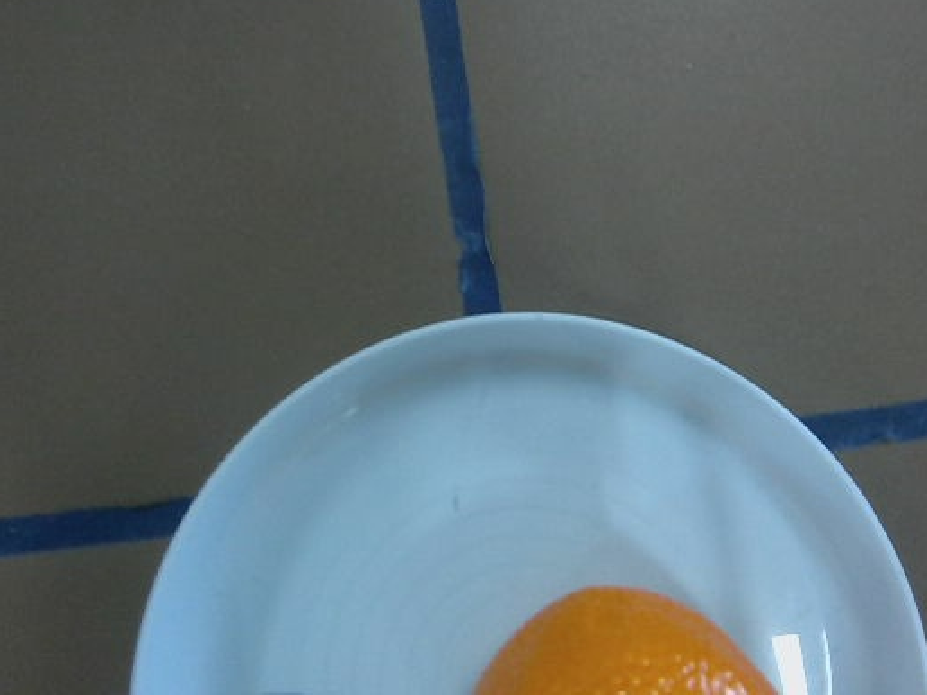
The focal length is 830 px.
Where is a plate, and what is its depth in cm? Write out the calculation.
Location: (487, 466)
Edge pixels: (193, 504), (868, 504)
Apparent size = 868 − 193 = 675 px
Real size ≈ 16.8 cm
Depth = focal length × real size ÷ apparent size = 830 × 16.8 ÷ 675 = 20.7 cm
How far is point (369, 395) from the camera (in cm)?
21.0
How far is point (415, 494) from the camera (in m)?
0.216
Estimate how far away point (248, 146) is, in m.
0.231
